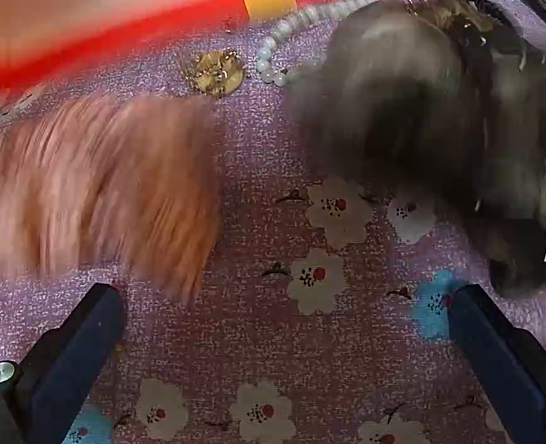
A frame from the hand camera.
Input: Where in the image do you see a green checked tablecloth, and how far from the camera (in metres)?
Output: I can't answer that: there isn't a green checked tablecloth in the photo.
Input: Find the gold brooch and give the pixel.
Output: (214, 71)
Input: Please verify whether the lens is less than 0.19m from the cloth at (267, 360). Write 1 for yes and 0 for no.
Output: 1
